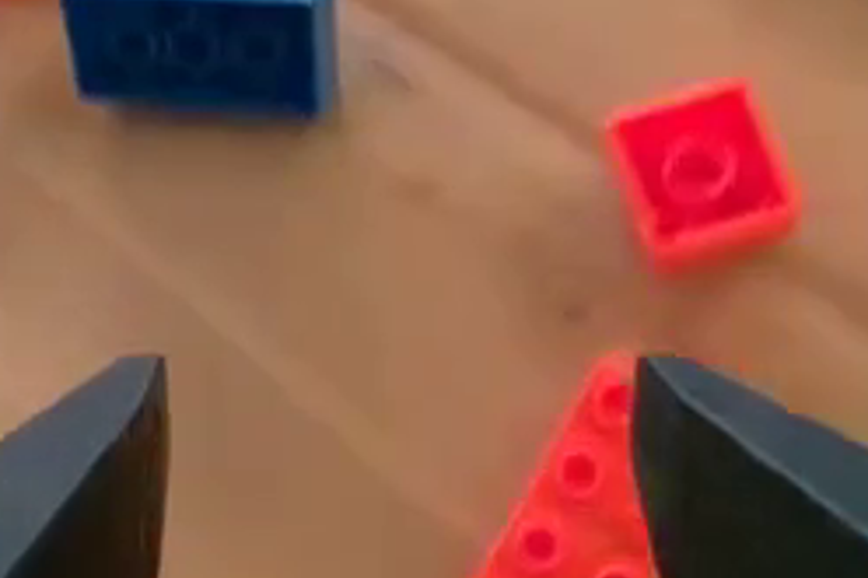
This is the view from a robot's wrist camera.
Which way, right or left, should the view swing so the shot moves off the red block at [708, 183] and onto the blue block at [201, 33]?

left

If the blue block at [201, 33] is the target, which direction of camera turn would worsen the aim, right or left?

right

